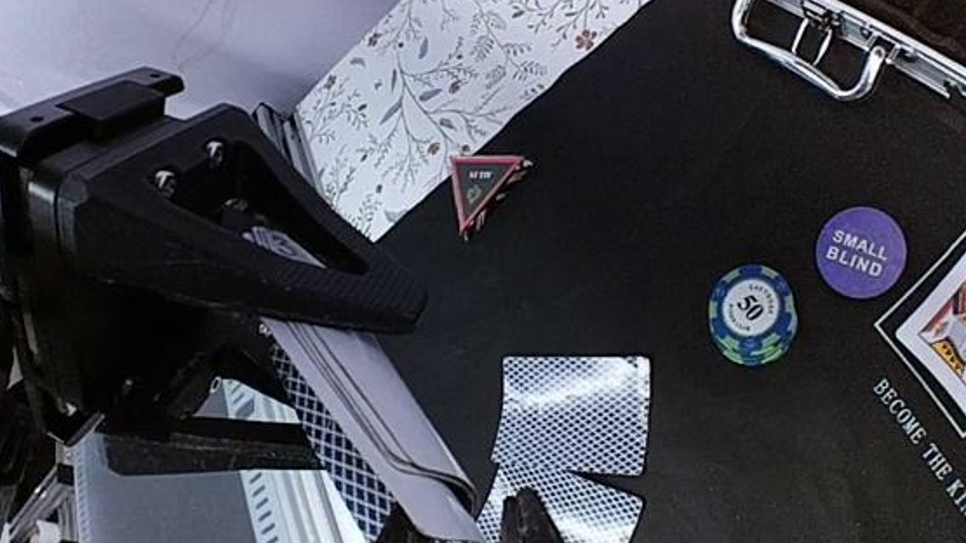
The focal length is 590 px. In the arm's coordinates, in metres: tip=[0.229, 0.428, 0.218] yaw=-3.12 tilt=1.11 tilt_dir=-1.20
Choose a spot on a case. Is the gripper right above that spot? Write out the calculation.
Case: pixel (921, 7)
Going straight down, the gripper lands at: (715, 508)
Gap right in the picture ≈ 0.186 m
Gap up in the picture ≈ 0.213 m
Picture right, in the arm's axes = (cos(yaw), sin(yaw)) = (cos(-3.12), sin(-3.12)) = (-1.000, -0.022)
Picture up, in the arm's axes = (-sin(yaw), cos(yaw)) = (0.022, -1.000)
Move = gap right * picture right + gap up * picture up = 0.186 * (-1.000, -0.022) + 0.213 * (0.022, -1.000) = (-0.181, -0.217) m
Target = tip + move = (0.229, 0.428) + (-0.181, -0.217) = (0.048, 0.211) m
Distance to move = sqrt((-0.181)^2 + (-0.217)^2) = 0.283 m
Lined up (within 0.02 m)? 0.283 >= 0.02, so no
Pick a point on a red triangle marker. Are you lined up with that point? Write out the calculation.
Red triangle marker: pixel (484, 178)
Going straight down, the gripper lands at: (715, 508)
Gap right in the picture ≈ -0.110 m
Gap up in the picture ≈ 0.223 m
Picture right, in the arm's axes = (cos(yaw), sin(yaw)) = (cos(-3.12), sin(-3.12)) = (-1.000, -0.022)
Picture up, in the arm's axes = (-sin(yaw), cos(yaw)) = (0.022, -1.000)
Move = gap right * picture right + gap up * picture up = -0.110 * (-1.000, -0.022) + 0.223 * (0.022, -1.000) = (0.115, -0.221) m
Target = tip + move = (0.229, 0.428) + (0.115, -0.221) = (0.344, 0.207) m
Distance to move = sqrt(0.115^2 + (-0.221)^2) = 0.249 m
Lined up (within 0.02 m)? 0.249 >= 0.02, so no
